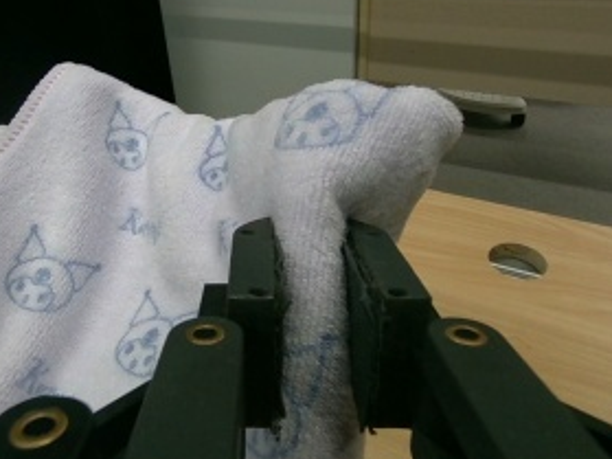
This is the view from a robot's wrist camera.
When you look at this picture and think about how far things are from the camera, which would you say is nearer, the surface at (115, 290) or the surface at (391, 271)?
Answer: The surface at (391, 271)
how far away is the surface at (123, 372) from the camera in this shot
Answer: 107 mm
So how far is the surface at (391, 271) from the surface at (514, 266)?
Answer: 408 mm
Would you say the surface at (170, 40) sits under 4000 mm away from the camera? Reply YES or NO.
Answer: YES
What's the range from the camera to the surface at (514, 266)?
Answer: 450 mm
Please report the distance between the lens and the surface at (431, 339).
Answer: 70 mm
